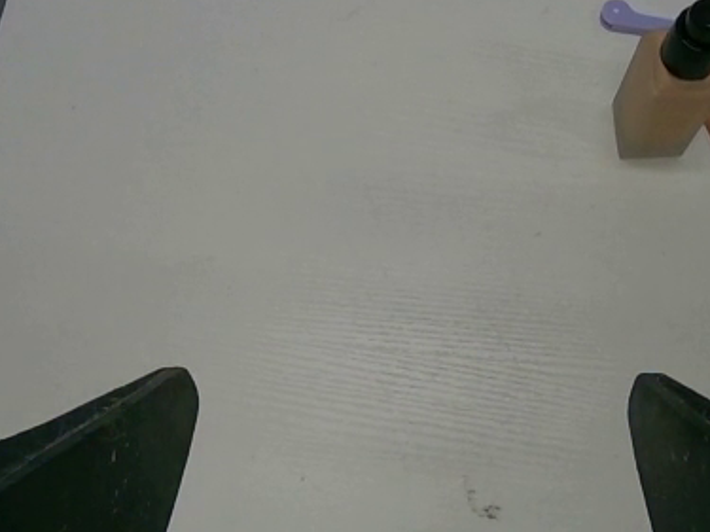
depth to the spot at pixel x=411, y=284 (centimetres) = 35
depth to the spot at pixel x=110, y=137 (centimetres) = 39
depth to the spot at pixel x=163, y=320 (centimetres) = 36
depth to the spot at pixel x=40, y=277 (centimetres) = 37
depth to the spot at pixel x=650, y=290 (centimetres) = 33
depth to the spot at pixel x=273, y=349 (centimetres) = 34
